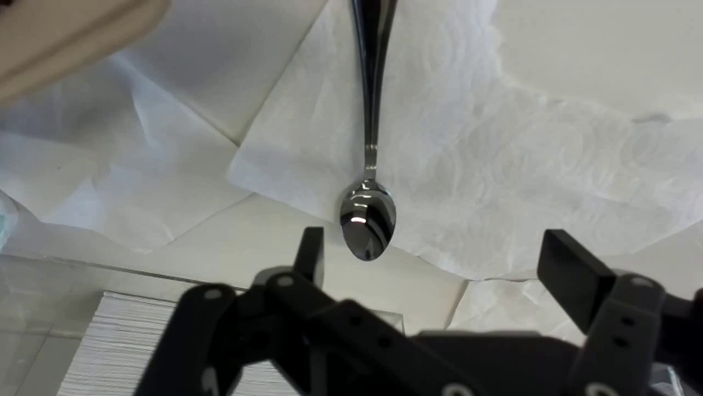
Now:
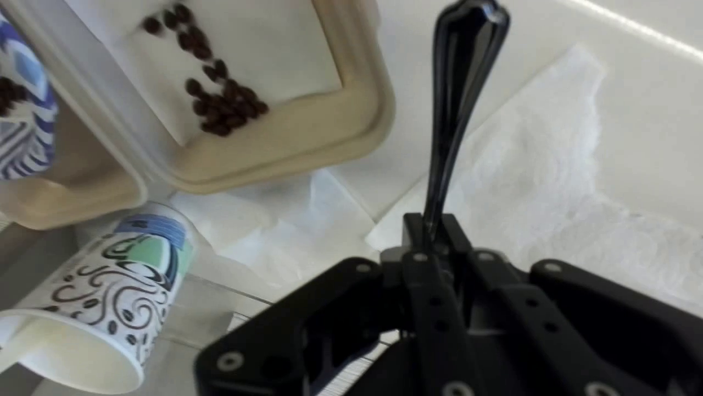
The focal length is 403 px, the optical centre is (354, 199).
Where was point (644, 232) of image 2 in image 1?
[566, 123]
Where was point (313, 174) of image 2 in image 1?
[133, 88]
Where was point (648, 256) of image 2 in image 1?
[573, 152]
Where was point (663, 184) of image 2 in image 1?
[583, 53]
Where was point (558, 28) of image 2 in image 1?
out of view
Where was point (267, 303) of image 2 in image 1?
[140, 275]
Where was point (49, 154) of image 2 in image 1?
out of view
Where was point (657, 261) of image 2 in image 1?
[583, 158]
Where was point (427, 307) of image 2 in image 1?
on the gripper
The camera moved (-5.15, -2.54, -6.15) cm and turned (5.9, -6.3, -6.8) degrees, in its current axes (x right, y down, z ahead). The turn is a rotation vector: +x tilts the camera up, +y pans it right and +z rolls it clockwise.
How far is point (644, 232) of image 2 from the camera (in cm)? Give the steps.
Same point in image 1: (566, 123)
Lens distortion: small
With the camera's turn undone = (566, 123) rotated by (-5.9, 6.3, 6.8) degrees = (629, 191)
Parallax in y = 191 - 232 = -41 px
Pixels from centre = 191 - 199 = -8 px
Depth = (focal length * move down - pixels from centre * move ahead) / parallax = (403 * (-2.54) - (-8) * (-6.15)) / (-41) = (-1023.62 - 49.2) / (-41) = -1072.82 / (-41) = 26.2 cm
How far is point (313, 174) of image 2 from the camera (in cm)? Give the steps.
Same point in image 1: (133, 88)
Lens distortion: small
With the camera's turn undone = (133, 88) rotated by (-5.9, 6.3, 6.8) degrees = (203, 115)
Parallax in x = 203 - 313 = -110 px
Pixels from centre = 203 - 354 = -151 px
Depth = (focal length * move right - pixels from centre * move ahead) / parallax = (403 * (-5.15) - (-151) * (-6.15)) / (-110) = (-2075.45 - 928.65) / (-110) = -3004.1 / (-110) = 27.3 cm
